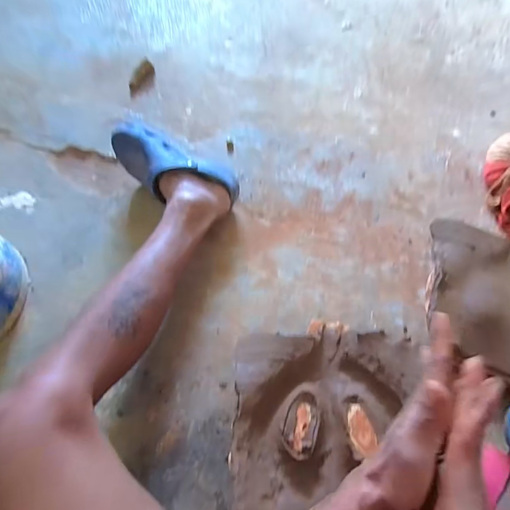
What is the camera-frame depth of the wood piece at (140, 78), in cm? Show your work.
Opposite edges: (152, 63), (130, 96)
Actual size across the line of sight: about 9.7 cm
Size in pixels = sqrt((152 - 130)^2 + (96 - 63)^2) = 40 px
Focal length: about 350 px
Depth = focal length * actual size / size in pixels = 350 * 9.7 / 40 = 84.9 cm
